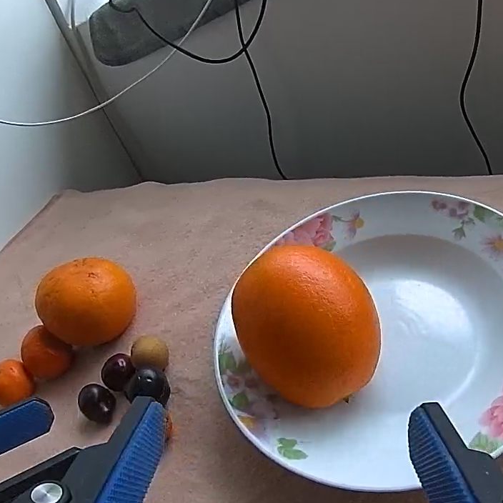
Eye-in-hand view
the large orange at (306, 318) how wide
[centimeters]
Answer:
about 6.1 centimeters
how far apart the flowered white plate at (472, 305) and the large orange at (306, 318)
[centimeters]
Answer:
about 10.2 centimeters
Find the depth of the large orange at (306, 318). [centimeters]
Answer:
about 17.9 centimeters
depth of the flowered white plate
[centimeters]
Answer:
about 22.2 centimeters
